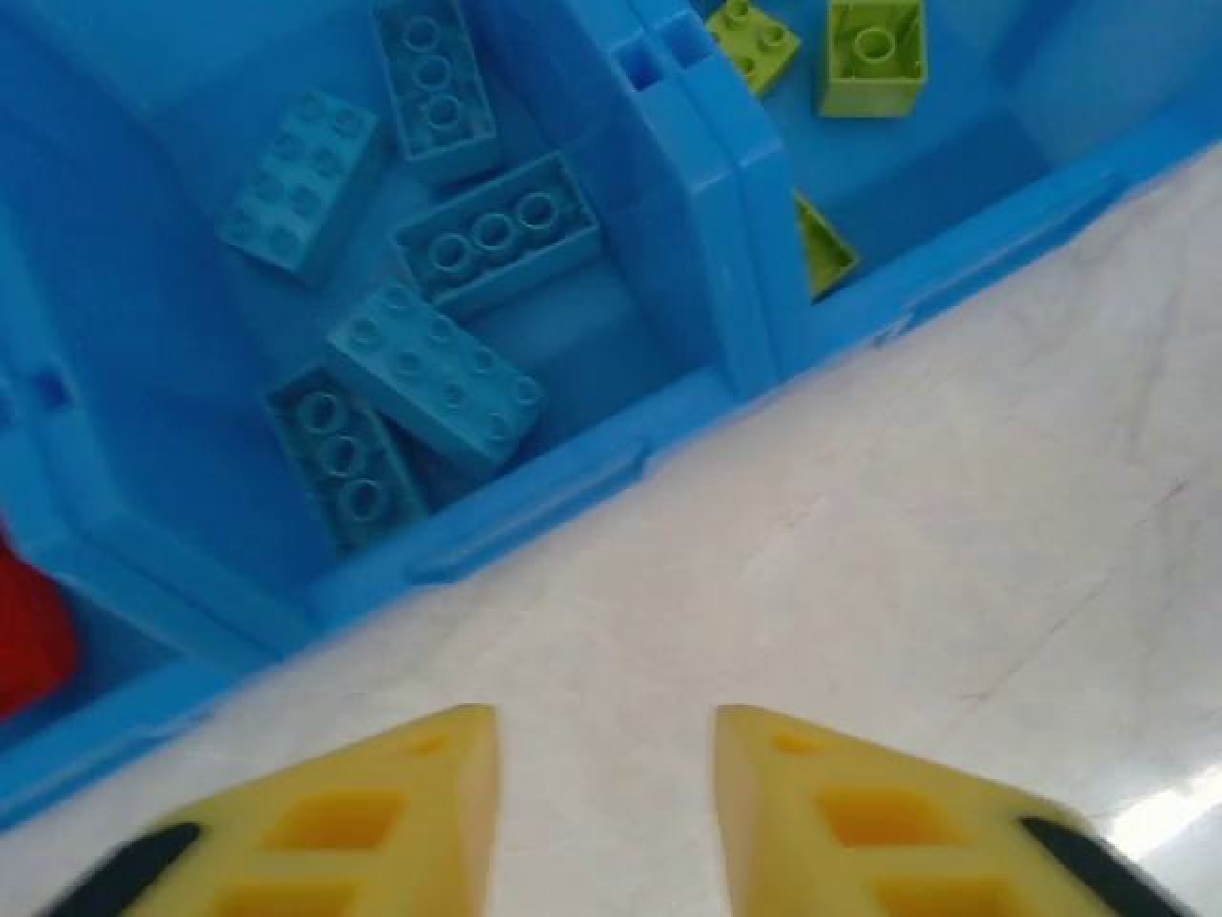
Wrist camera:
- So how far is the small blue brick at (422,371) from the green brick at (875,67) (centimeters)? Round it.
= 18
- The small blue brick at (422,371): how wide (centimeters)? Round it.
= 4
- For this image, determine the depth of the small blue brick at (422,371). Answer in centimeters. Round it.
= 23
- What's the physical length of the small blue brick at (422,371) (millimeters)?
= 62
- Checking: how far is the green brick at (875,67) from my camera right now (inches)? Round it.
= 10
